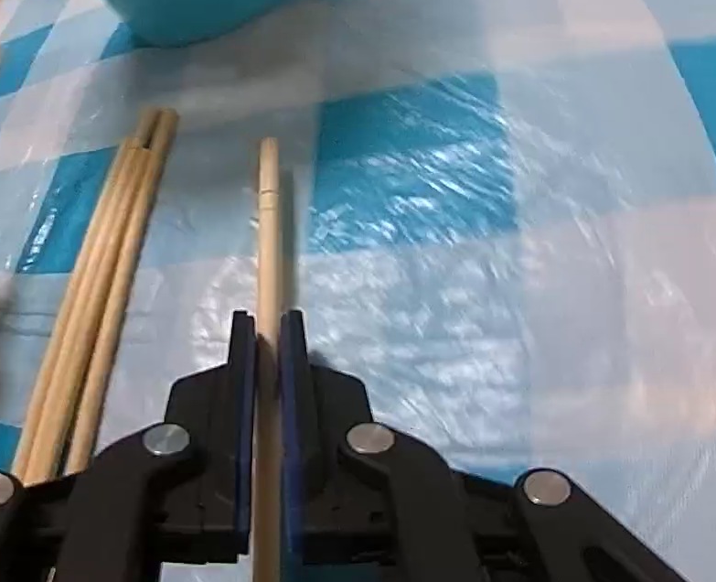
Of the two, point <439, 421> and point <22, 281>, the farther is point <22, 281>.
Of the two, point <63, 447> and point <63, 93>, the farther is point <63, 93>.
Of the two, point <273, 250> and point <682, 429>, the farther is point <273, 250>.
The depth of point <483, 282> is 13.3 cm.
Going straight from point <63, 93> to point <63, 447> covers 17.0 cm.
